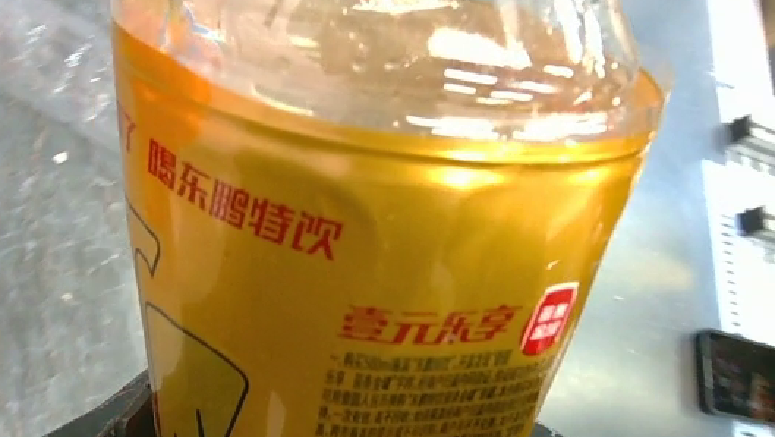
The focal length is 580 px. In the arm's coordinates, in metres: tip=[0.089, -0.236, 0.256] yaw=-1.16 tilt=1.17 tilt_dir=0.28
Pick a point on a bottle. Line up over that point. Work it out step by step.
Bottle: at (386, 141)
Where the gripper would land: (307, 372)
Offset right in the picture ~ -0.021 m, ignoring height (the point only appears right of the landing spot because of the viewpoint)
Offset up in the picture ~ 0.006 m
Picture right, in the arm's axes = (cos(yaw), sin(yaw)) = (cos(-1.16), sin(-1.16)) = (0.399, -0.917)
Picture up, in the arm's axes = (-sin(yaw), cos(yaw)) = (0.917, 0.399)
Move = offset right * picture right + offset up * picture up = -0.021 * (0.399, -0.917) + 0.006 * (0.917, 0.399) = (-0.003, 0.022) m
New position = tip + move = (0.089, -0.236) + (-0.003, 0.022) = (0.086, -0.214) m
Distance to move = sqrt((-0.003)**2 + 0.022**2) = 0.022 m
Lined up to begin with (within 0.02 m)? 0.022 >= 0.02, so no
